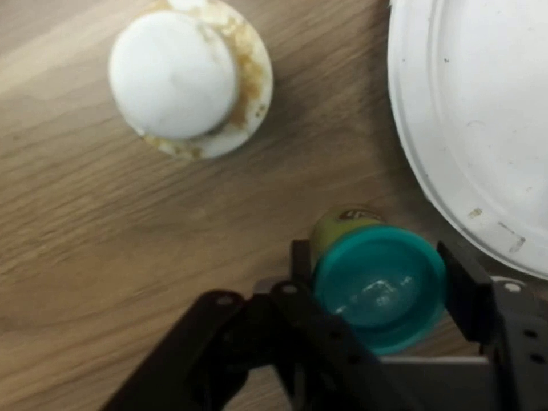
Query: the short teal-lidded plastic tub at [379, 286] further from lens than the round white paper plate at [502, 131]
Reply YES or NO.
Result: NO.
Query: Is distance camera to point [256, 198] smaller than 10 inches? Reply YES or NO.
Result: YES.
Query: Looking at this photo, what's the depth of point [427, 291] (inches)? Reply in plain English.
Result: The estimated depth of point [427, 291] from the camera is 5.8 inches.
Query: Depth reading at point [383, 161] (inches)? Reply in plain English.
Result: Measured from the camera, point [383, 161] is 7.5 inches away.
Query: Which object has the greater depth, point [274, 112] or point [15, 354]? Reply in plain English.
Result: Of point [274, 112] and point [15, 354], the one farther from the camera is point [15, 354].
